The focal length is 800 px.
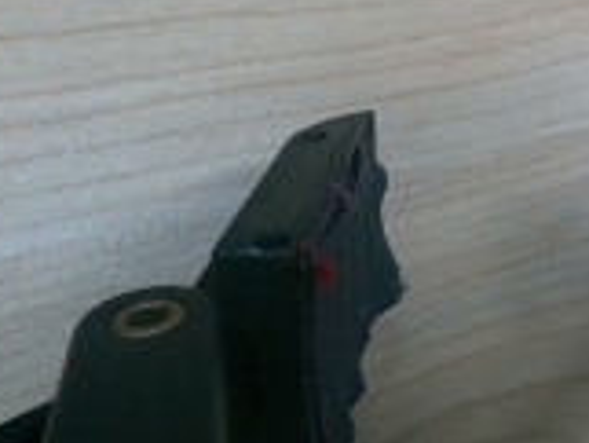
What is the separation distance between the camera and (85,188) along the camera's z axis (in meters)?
0.122

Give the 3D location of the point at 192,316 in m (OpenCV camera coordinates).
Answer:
(-0.008, 0.008, 0.071)

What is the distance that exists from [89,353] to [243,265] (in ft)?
0.044

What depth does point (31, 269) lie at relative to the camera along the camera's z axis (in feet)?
0.386

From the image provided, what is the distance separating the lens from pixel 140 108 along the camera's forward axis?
12.7cm

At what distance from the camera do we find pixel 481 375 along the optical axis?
110mm

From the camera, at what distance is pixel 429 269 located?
0.116 metres

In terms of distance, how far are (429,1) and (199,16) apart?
38 mm

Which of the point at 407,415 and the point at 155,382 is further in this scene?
the point at 407,415

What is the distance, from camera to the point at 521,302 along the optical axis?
11.4 centimetres

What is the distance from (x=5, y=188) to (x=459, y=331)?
66 millimetres

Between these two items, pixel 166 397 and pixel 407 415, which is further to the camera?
pixel 407 415

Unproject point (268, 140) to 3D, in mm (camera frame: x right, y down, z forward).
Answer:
(-3, -12, 125)

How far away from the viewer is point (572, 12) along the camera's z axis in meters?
0.134

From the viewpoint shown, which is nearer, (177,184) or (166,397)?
(166,397)

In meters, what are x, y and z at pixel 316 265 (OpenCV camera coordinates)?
(0.002, 0.004, 0.071)

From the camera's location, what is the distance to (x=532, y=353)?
11.1cm

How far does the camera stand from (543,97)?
0.419ft

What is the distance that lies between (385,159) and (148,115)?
0.036 m

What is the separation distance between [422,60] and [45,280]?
64 millimetres
